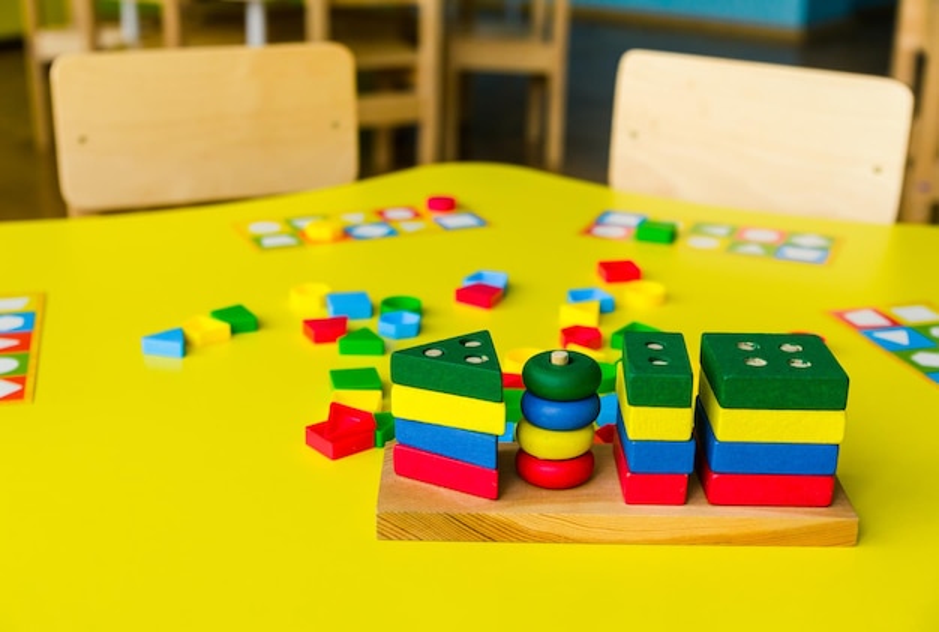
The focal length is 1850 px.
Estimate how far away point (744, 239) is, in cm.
137.3
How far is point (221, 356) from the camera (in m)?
1.121
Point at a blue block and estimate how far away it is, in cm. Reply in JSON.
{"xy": [764, 454], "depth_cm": 90.1}
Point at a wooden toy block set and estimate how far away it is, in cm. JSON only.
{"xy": [651, 451], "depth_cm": 90.1}
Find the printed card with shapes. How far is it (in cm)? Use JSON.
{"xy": [354, 227], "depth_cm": 138.7}
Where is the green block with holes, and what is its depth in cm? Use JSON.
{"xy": [773, 371], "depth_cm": 89.4}
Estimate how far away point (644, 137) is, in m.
1.630
